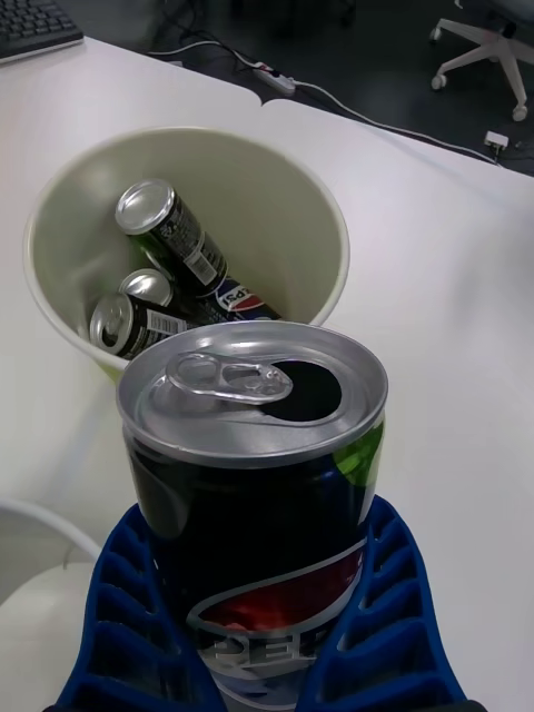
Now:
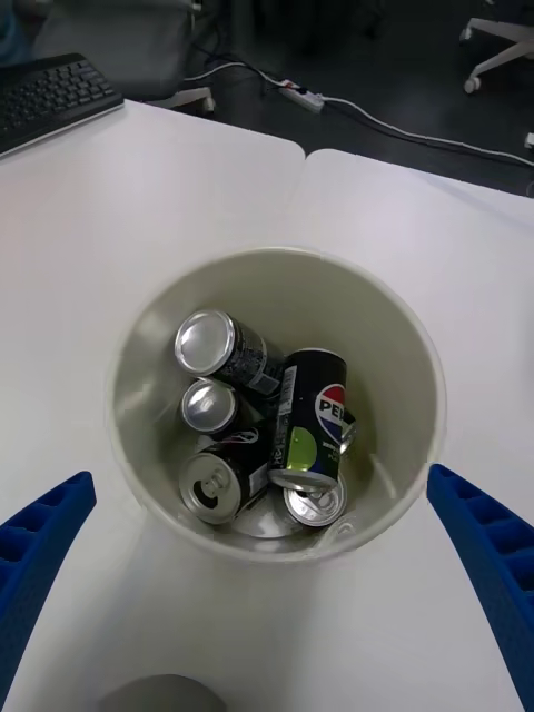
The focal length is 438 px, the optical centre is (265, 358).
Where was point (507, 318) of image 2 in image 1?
[443, 260]
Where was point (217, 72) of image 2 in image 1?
[191, 49]
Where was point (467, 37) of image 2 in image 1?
[436, 36]
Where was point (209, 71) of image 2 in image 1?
[184, 47]
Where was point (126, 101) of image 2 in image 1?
[85, 38]
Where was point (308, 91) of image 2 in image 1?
[281, 75]
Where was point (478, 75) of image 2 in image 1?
[445, 73]
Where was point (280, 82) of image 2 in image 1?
[254, 64]
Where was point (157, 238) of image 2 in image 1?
hidden
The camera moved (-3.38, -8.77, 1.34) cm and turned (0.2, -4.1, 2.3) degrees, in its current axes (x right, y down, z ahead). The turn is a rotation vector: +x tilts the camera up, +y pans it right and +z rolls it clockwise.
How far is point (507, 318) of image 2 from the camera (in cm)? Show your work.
In image 1: (443, 260)
Lens distortion: small
Without the rotation = (443, 260) rotated by (-0.2, 4.1, -2.3) degrees = (476, 251)
Parallax in y = 251 - 318 = -67 px
Pixels from centre = 251 - 358 = -107 px
Depth = (focal length · move down - pixels from centre · move ahead) / parallax = (438 · (-8.77) - (-107) · 1.34) / (-67) = (-3841.26 - (-143.38)) / (-67) = -3697.88 / (-67) = 55.2 cm
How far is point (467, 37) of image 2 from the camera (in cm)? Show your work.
In image 1: (436, 36)
Lens distortion: small
Without the rotation = (436, 36) rotated by (-0.2, 4.1, -2.3) degrees = (459, 21)
Parallax in y = 21 - 37 = -16 px
Pixels from centre = 21 - 358 = -337 px
Depth = (focal length · move down - pixels from centre · move ahead) / parallax = (438 · (-8.77) - (-337) · 1.34) / (-16) = (-3841.26 - (-451.58)) / (-16) = -3389.68 / (-16) = 211.9 cm
